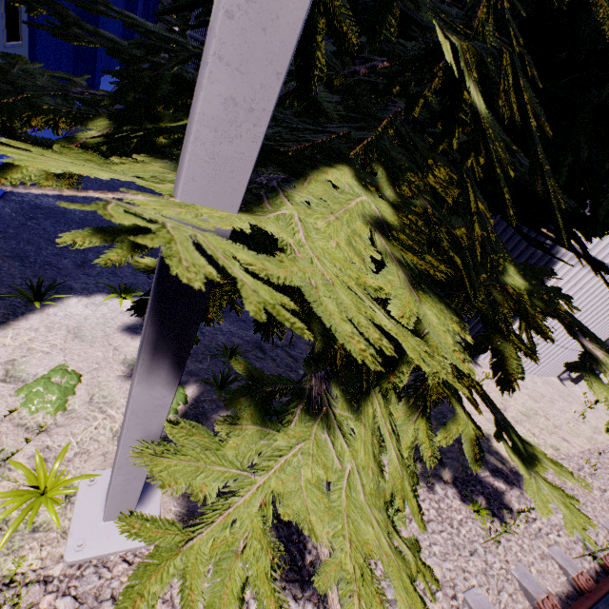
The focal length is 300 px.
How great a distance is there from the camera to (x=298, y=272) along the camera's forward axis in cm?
72

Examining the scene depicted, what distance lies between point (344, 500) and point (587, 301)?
286 inches

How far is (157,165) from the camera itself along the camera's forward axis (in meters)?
1.28

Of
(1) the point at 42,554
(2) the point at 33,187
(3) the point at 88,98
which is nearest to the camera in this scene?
(2) the point at 33,187

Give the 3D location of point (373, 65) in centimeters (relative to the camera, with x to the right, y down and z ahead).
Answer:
(73, -254, 323)

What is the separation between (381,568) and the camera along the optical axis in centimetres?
254

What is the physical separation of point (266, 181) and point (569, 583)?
486 cm

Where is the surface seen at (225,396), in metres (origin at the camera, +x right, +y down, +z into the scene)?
(-0.86, 0.99, 3.28)

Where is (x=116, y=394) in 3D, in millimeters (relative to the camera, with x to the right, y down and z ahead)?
(-1724, 825, 2793)

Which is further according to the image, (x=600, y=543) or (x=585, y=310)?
(x=585, y=310)

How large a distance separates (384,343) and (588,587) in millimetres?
4508

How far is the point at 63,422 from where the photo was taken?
2.44 m

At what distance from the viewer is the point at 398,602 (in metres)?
1.41

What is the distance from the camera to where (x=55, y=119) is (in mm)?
2475

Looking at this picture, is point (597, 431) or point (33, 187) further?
point (597, 431)

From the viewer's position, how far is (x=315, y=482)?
162 centimetres

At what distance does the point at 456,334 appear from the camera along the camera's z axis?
1.28 metres

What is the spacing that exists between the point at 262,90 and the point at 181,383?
118 inches

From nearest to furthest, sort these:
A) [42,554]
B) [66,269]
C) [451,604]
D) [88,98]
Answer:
1. [42,554]
2. [451,604]
3. [88,98]
4. [66,269]

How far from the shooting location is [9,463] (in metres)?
2.11

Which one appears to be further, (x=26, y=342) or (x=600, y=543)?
(x=600, y=543)

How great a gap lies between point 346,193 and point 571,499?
3.82 meters

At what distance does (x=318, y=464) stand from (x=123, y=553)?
1.50 metres
